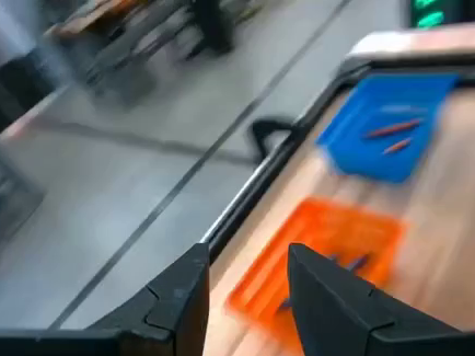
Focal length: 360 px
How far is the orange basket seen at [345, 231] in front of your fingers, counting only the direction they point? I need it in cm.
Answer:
24.9 cm
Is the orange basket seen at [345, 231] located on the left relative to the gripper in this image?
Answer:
no
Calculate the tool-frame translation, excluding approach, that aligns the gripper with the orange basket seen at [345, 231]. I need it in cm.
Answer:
right: 12.3 cm; down: 10.6 cm
